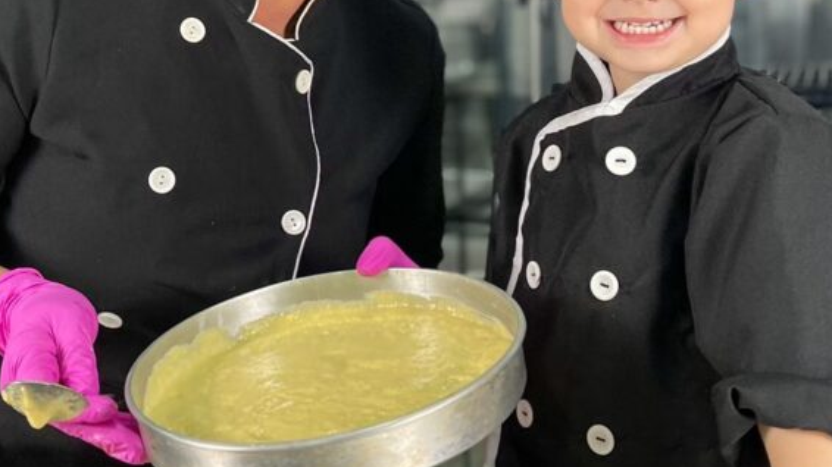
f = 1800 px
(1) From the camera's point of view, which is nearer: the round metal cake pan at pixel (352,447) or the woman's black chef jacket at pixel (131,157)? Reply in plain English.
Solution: Comparing how far the round metal cake pan at pixel (352,447) and the woman's black chef jacket at pixel (131,157) are from the camera, the nearer is the round metal cake pan.
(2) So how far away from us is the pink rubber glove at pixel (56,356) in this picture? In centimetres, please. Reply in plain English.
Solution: Relative to the camera, the pink rubber glove at pixel (56,356) sits at a depth of 116cm.
